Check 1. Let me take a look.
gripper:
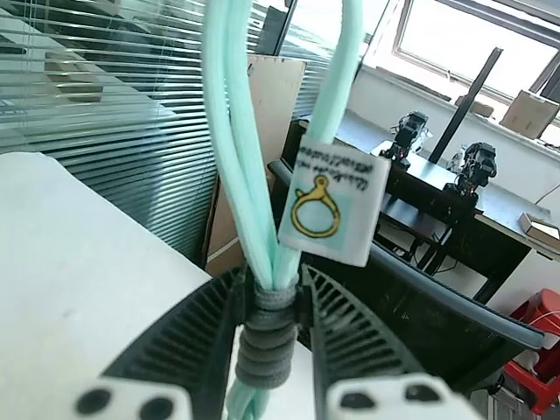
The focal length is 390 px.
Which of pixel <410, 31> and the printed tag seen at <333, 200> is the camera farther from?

pixel <410, 31>

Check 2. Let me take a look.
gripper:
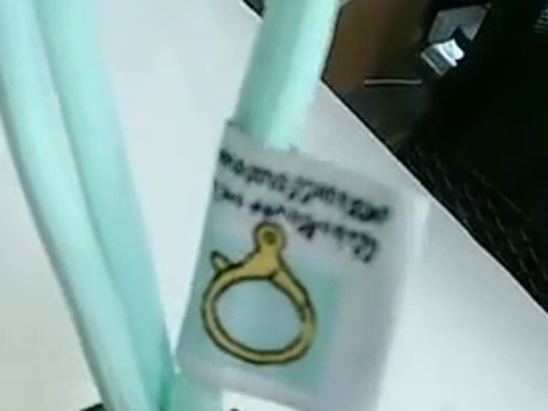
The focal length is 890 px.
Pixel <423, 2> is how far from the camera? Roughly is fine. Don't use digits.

one hundred seventy-four centimetres

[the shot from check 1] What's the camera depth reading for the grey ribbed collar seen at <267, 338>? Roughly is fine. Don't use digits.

thirteen centimetres

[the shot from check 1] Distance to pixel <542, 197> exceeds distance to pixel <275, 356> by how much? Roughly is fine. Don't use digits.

one hundred seventy-six centimetres

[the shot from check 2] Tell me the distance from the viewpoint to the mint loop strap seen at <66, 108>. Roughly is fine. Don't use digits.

eleven centimetres

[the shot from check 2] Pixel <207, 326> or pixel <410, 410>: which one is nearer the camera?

pixel <207, 326>

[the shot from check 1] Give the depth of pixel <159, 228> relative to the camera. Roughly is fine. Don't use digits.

one hundred thirty-four centimetres

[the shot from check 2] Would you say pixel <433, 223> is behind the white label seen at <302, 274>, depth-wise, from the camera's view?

yep

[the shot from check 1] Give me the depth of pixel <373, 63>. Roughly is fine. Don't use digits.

two hundred twenty-seven centimetres

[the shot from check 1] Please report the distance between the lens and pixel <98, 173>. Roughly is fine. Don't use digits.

one hundred one centimetres

